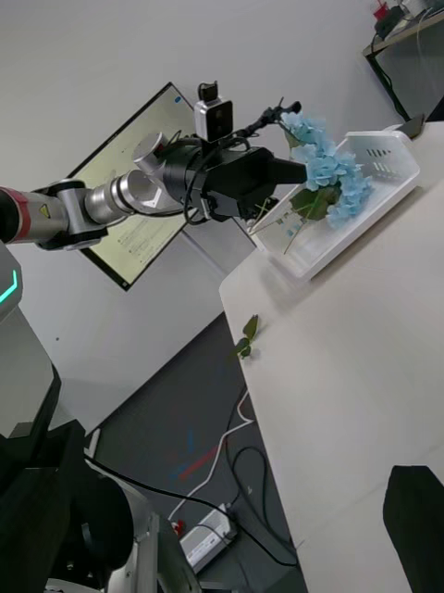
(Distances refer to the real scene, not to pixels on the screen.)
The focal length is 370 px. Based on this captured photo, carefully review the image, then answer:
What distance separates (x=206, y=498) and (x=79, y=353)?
1680 mm

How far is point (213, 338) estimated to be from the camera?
2790 millimetres

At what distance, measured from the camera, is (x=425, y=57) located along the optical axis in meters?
2.42

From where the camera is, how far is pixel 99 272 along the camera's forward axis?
265.8 centimetres

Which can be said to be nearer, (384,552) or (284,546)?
(384,552)

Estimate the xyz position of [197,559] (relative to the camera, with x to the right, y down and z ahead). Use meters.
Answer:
(-0.079, 1.031, 1.420)

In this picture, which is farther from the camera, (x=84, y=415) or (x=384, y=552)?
(x=84, y=415)

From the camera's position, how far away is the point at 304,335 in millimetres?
715

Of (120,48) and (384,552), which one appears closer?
(384,552)

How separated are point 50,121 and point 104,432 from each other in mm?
2409

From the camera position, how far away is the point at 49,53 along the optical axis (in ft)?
6.89

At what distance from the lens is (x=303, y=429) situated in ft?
1.84

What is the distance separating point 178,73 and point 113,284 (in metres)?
1.49

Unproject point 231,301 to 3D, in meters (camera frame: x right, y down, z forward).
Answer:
(0.042, 0.011, 1.081)

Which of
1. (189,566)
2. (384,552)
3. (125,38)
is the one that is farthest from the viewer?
(125,38)

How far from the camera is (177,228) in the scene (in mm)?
2235

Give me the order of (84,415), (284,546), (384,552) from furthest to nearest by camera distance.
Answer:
1. (84,415)
2. (284,546)
3. (384,552)

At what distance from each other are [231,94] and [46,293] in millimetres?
1895

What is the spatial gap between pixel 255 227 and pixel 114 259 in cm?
128.2

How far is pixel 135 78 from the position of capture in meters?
2.24

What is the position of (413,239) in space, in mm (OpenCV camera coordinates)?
(362, -108, 669)

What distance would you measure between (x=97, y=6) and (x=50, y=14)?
0.27 metres

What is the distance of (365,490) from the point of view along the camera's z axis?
429 millimetres
